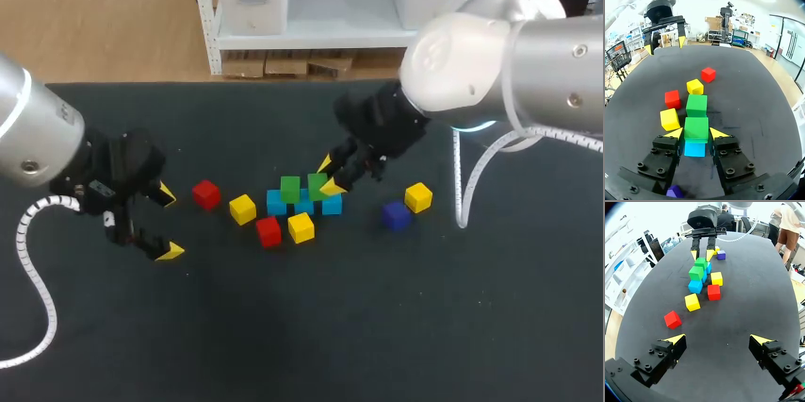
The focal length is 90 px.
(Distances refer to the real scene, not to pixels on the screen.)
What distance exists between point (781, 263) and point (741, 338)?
427mm

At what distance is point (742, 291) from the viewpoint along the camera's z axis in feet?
0.776

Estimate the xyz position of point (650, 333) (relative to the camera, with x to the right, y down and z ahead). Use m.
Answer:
(-0.172, 0.094, 0.219)

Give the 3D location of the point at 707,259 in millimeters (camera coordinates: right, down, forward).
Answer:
(4, -127, 237)

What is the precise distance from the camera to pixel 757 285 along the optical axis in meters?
0.238

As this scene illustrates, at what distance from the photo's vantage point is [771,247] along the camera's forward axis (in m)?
0.365

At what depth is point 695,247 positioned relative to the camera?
23.6 cm

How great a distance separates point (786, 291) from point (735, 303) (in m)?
0.208

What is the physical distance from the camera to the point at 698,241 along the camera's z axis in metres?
0.234

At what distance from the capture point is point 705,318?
21.7cm

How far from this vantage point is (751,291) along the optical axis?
23.1 cm

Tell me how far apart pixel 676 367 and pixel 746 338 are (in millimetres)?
184

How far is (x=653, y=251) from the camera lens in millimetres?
1490

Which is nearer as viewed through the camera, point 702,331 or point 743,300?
point 702,331

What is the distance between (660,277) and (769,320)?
1.398 ft

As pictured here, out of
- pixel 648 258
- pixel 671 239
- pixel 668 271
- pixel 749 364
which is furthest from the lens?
pixel 671 239

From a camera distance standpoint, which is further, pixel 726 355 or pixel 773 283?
pixel 773 283

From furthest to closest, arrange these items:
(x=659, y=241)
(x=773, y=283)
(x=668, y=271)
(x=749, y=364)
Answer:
(x=659, y=241) → (x=668, y=271) → (x=773, y=283) → (x=749, y=364)

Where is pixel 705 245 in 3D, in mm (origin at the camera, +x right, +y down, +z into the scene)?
(-10, -322, 429)

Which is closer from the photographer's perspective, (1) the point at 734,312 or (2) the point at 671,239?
(1) the point at 734,312

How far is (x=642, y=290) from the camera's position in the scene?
0.329 meters

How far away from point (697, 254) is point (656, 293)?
0.657 feet

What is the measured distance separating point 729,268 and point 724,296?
0.124m
